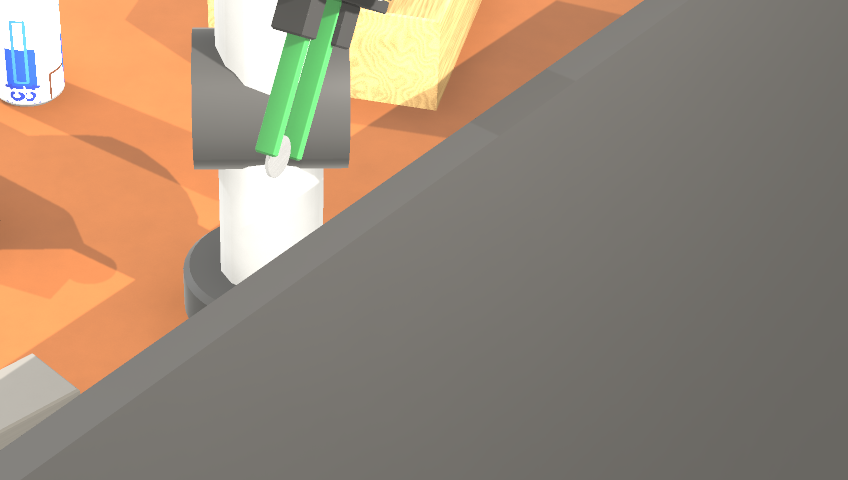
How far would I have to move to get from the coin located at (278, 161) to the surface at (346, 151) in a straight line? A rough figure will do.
32 centimeters
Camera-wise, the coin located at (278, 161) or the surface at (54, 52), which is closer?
the coin located at (278, 161)
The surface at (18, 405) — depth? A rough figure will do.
119 centimeters
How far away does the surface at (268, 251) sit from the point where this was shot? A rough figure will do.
128 centimeters
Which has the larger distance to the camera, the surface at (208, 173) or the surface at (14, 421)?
the surface at (208, 173)
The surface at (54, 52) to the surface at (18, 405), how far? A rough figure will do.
40 centimeters
